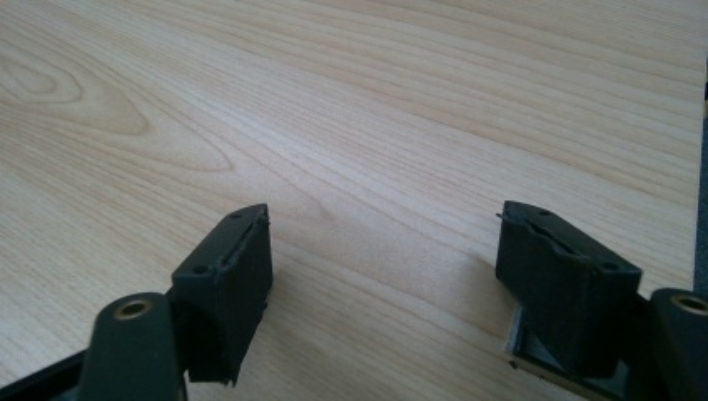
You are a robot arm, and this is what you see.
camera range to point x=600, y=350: 6.4 cm
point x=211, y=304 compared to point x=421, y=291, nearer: Point x=211, y=304
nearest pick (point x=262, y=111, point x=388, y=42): Point x=262, y=111
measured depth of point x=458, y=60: 15.6 cm
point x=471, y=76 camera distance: 15.1 cm
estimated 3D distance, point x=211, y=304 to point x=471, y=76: 13.6 cm
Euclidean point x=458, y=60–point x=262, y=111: 8.6 cm
